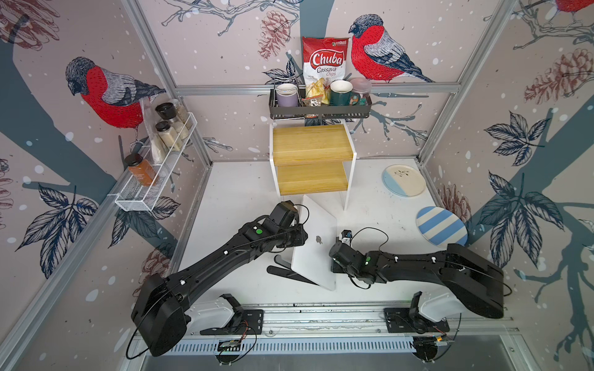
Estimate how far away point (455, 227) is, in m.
0.964
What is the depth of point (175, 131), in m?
0.810
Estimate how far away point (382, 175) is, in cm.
115.7
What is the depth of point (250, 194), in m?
1.104
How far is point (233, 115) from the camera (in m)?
1.082
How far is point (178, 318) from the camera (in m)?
0.403
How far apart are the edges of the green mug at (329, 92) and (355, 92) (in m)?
0.102
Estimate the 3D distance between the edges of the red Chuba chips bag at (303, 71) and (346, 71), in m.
0.169
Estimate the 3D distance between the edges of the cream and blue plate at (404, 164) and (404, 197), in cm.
20.4
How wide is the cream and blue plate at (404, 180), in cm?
22.5
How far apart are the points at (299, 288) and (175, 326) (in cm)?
48.3
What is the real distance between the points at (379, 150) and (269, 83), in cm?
69.8
